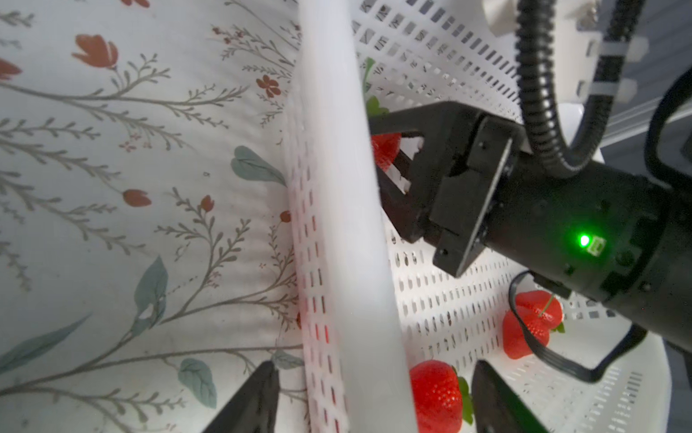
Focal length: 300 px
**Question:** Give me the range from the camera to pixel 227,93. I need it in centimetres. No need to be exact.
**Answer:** 18

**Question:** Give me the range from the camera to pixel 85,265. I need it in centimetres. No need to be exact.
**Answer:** 12

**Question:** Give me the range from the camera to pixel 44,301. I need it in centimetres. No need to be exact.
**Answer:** 12

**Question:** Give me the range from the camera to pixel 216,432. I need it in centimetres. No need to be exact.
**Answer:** 7

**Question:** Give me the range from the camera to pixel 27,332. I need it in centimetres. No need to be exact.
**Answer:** 11

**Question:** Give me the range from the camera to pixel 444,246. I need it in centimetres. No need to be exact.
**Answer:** 13

